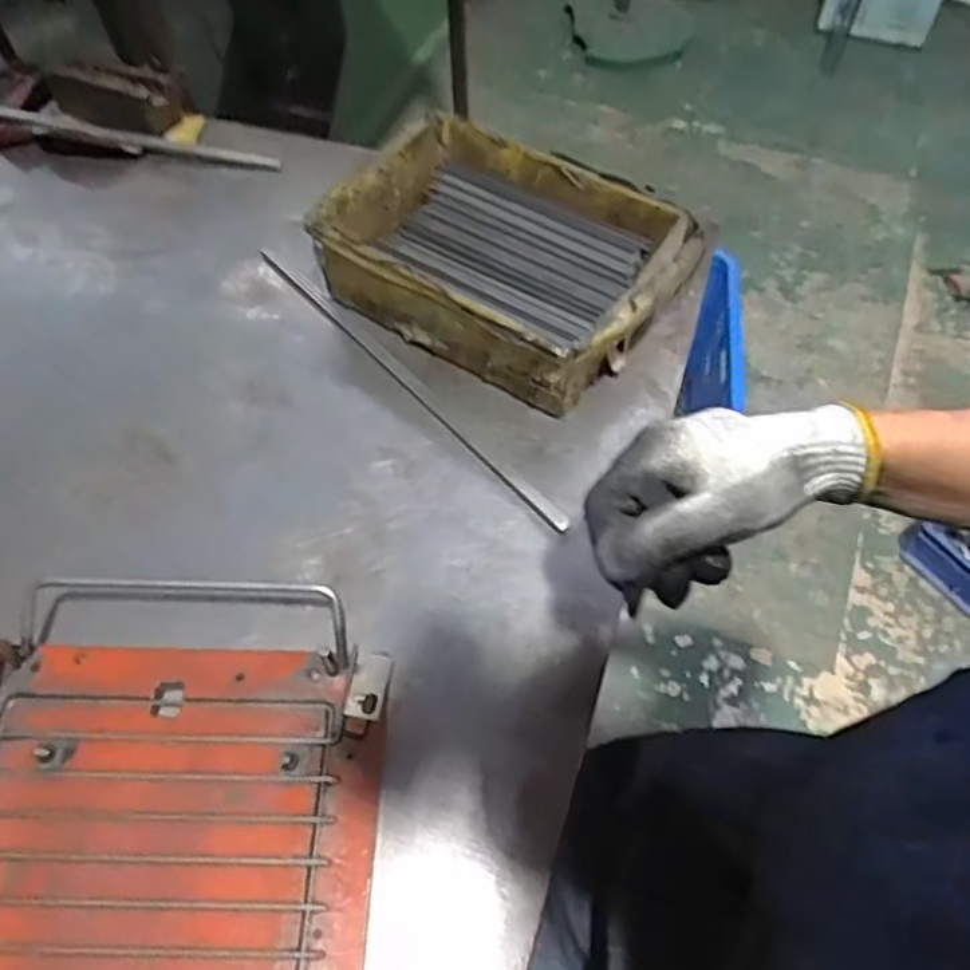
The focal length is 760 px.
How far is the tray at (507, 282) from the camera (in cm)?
58.9
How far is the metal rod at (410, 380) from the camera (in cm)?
57.3
